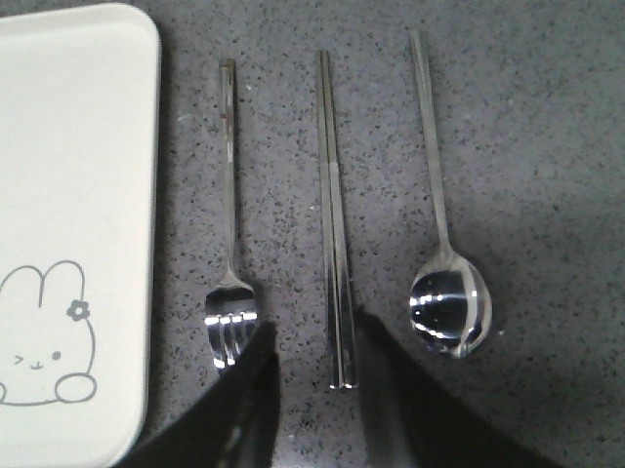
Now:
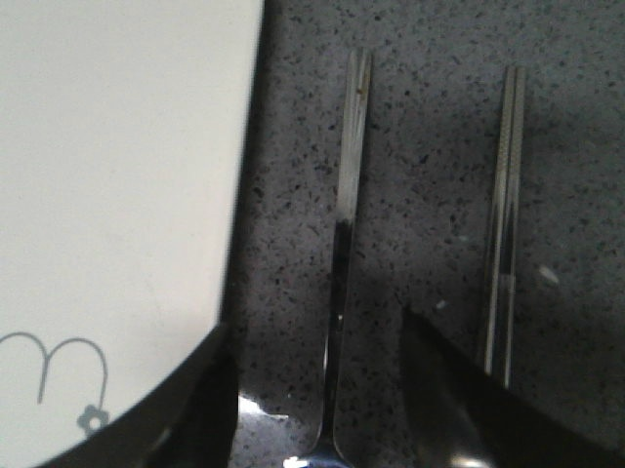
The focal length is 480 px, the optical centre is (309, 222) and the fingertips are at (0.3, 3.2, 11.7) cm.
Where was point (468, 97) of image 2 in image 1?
[296, 73]
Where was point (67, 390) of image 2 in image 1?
[58, 295]
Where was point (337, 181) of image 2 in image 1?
[222, 135]
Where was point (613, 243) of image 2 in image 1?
[396, 134]
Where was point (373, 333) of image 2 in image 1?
[258, 218]
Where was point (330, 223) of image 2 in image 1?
[221, 160]
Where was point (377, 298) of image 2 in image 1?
[258, 197]
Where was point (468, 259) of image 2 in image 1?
[310, 162]
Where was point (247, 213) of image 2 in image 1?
[167, 165]
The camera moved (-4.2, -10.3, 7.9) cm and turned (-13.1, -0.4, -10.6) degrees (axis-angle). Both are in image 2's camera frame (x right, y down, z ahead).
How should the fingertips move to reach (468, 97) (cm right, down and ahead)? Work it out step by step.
Match in image 1: (296, 73)
Lens distortion: small
With the camera's turn undone = (296, 73) rotated by (13.1, 0.4, 10.6) degrees = (340, -58)
Parallax in y = -58 − 97 = -155 px
Pixels from centre = -58 − 222 = -280 px
Depth = (focal length × move down − pixels from centre × move ahead) / parallax = (480 × (-10.3) − (-280) × 7.9) / (-155) = (-4944 − (-2212)) / (-155) = -2732 / (-155) = 17.6 cm
Right of the camera = (x − centre x) × depth / focal length = (468 − 309) × 17.6 / 480 = 5.8 cm
Down from the camera = (y − centre y) × depth / focal length = (97 − 222) × 17.6 / 480 = -4.6 cm
Offset = (right, down, depth) − fingertips = (5.8, -4.6, 17.6) − (0.3, 3.2, 11.7) = (5.5, -7.8, 5.9) cm
If I closed now, would that point be between the fingertips? no
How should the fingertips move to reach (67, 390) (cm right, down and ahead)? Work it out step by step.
Match in image 1: (58, 295)
Lens distortion: small
With the camera's turn undone = (58, 295) rotated by (13.1, 0.4, 10.6) degrees = (63, 138)
Parallax in y = 138 − 390 = -252 px
Pixels from centre = 138 − 222 = -84 px
Depth = (focal length × move down − pixels from centre × move ahead) / parallax = (480 × (-10.3) − (-84) × 7.9) / (-252) = (-4944 − (-663.6)) / (-252) = -4280.4 / (-252) = 17.0 cm
Right of the camera = (x − centre x) × depth / focal length = (67 − 309) × 17.0 / 480 = -8.6 cm
Down from the camera = (y − centre y) × depth / focal length = (390 − 222) × 17.0 / 480 = 6.0 cm
Offset = (right, down, depth) − fingertips = (-8.6, 6.0, 17.0) − (0.3, 3.2, 11.7) = (-8.9, 2.8, 5.3) cm
If I closed now, would that point be between the fingertips? no
